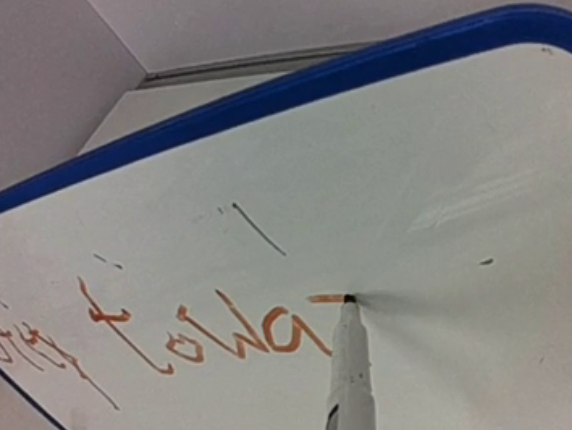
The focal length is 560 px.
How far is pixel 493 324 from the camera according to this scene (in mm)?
129

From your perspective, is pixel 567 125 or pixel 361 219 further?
pixel 361 219

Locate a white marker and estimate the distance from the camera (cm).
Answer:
[348, 400], 10.4 cm

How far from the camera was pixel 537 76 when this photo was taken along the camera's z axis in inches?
3.40

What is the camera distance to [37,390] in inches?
10.41

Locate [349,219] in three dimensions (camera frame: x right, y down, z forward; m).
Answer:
(0.014, 0.001, 0.122)

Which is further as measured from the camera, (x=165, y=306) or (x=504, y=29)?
(x=165, y=306)

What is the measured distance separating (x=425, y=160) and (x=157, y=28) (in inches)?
28.75

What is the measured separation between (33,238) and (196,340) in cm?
6.3

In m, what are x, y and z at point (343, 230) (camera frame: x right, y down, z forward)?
(0.013, 0.003, 0.125)

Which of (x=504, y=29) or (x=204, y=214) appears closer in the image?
(x=504, y=29)

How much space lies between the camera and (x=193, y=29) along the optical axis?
0.718m

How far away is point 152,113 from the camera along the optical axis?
0.717 meters

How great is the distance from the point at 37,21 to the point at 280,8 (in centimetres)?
38.5

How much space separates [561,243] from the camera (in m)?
0.107

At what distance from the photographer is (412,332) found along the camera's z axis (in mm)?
140

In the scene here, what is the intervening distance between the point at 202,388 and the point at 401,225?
0.379ft

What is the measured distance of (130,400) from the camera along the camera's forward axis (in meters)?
0.228
